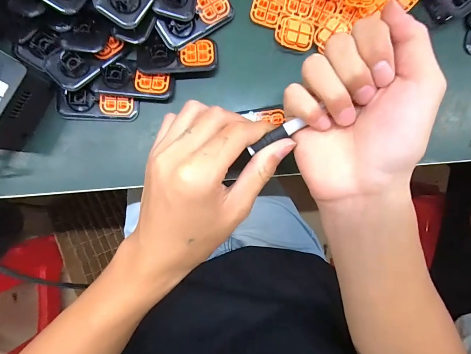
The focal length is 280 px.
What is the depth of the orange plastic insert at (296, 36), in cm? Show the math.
Opposite edges: (274, 34), (314, 34)
Physical size ~ 3.9 cm
Apparent size = 314 - 274 = 40 px
Depth = focal length * physical size / apparent size = 280 * 3.9 / 40 = 27.3 cm
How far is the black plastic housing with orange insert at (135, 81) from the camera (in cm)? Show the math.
Opposite edges: (92, 80), (173, 92)
Physical size ~ 7.8 cm
Apparent size = sqrt((173 - 92)**2 + (92 - 80)**2) = 82 px
Depth = focal length * physical size / apparent size = 280 * 7.8 / 82 = 26.6 cm
